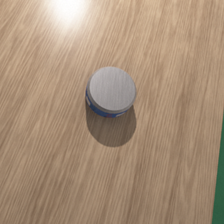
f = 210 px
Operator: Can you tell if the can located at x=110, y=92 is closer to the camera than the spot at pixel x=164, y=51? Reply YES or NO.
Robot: YES
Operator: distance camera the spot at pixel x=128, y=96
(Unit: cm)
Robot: I'd say 35 centimetres.
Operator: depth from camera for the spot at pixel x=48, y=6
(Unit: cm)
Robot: The spot at pixel x=48, y=6 sits about 41 centimetres away.
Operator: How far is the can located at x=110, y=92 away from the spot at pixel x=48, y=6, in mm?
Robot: Around 224 millimetres.
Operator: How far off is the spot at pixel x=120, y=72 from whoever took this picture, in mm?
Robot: It's about 357 millimetres away.
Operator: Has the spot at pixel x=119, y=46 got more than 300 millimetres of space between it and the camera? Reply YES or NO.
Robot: YES
